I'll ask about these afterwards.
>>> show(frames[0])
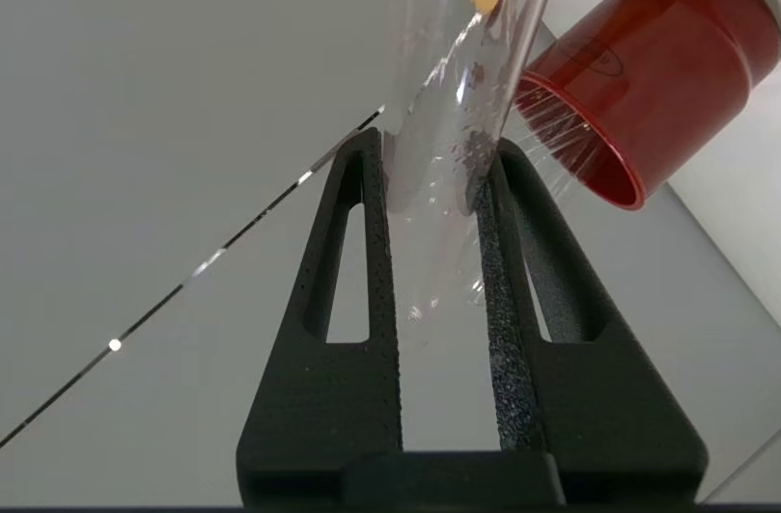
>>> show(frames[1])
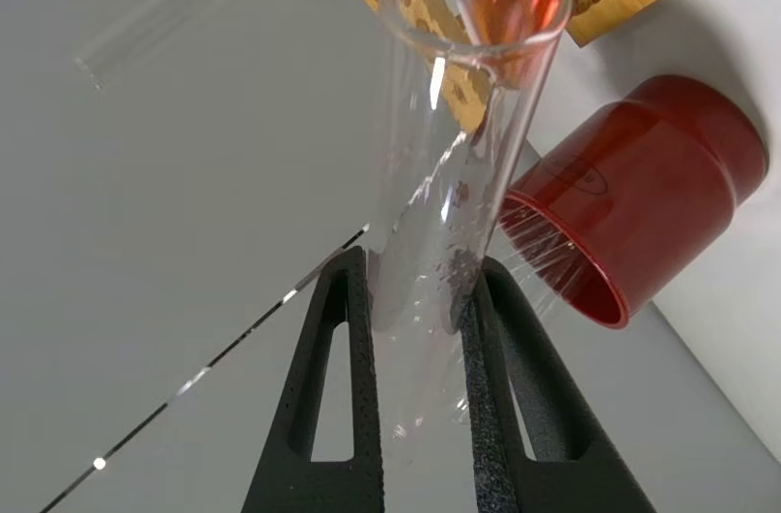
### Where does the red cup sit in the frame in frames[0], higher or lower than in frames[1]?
Higher.

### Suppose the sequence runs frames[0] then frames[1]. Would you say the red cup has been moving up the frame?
No.

